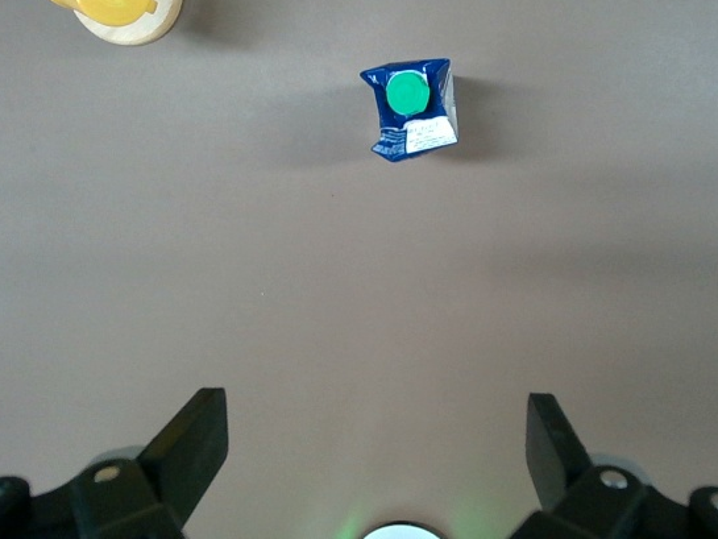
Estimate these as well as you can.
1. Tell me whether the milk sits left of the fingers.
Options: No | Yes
No
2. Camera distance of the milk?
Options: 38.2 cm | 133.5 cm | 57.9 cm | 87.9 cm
38.2 cm
